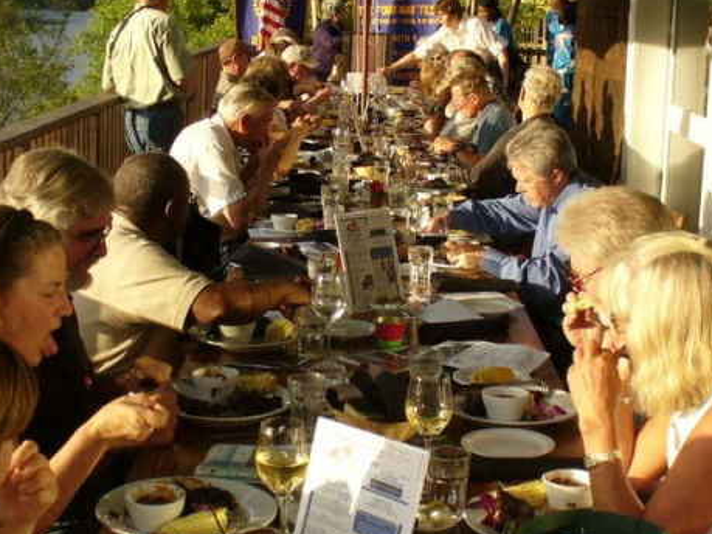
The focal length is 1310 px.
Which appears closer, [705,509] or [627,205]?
[705,509]

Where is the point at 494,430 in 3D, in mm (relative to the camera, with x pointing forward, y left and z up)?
(2836, -301, -357)

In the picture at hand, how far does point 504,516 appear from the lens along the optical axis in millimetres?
2270

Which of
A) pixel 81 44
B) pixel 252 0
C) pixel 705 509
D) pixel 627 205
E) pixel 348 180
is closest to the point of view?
pixel 705 509

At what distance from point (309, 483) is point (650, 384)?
2.20 ft

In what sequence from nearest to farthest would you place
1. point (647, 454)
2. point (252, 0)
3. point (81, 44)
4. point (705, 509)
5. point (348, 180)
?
1. point (705, 509)
2. point (647, 454)
3. point (348, 180)
4. point (252, 0)
5. point (81, 44)

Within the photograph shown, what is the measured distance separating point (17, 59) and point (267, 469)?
33.2m

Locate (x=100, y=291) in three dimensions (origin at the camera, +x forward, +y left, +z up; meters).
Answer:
(3.65, 0.71, -0.07)

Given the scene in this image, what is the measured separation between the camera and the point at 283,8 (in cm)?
1488

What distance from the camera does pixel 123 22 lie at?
8859 mm

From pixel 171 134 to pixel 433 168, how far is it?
7.47ft

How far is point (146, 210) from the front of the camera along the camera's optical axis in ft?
12.4

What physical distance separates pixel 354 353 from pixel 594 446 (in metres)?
1.25

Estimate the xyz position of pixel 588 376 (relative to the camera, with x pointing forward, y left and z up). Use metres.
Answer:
(2.51, -0.45, -0.21)

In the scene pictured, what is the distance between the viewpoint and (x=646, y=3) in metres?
7.14

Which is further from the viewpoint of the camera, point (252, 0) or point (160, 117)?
point (252, 0)

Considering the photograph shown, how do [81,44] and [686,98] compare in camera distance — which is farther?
[81,44]

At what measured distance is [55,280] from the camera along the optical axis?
99.6 inches

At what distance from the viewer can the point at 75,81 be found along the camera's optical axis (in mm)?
39941

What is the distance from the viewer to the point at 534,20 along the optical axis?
91.4ft

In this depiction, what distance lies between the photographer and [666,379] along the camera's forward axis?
2.25 metres

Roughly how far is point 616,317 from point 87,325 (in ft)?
5.89

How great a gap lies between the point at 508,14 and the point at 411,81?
1025 cm
